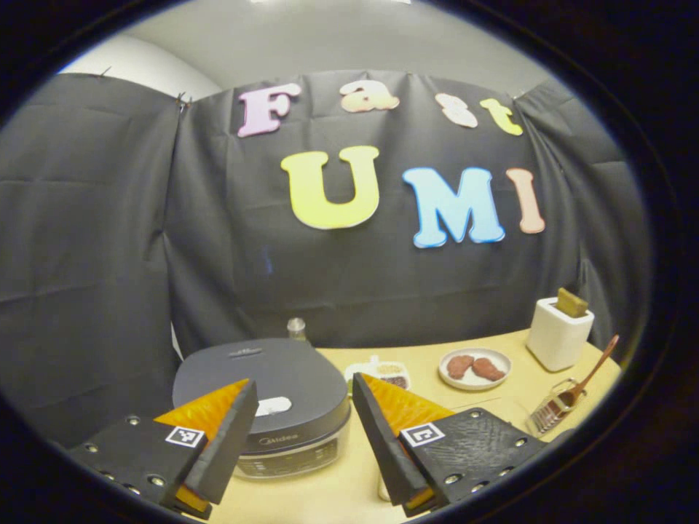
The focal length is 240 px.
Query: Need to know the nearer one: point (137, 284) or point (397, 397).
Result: Point (397, 397)
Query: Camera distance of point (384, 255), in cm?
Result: 73 cm
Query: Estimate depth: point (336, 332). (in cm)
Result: 75 cm
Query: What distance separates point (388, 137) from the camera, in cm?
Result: 73 cm
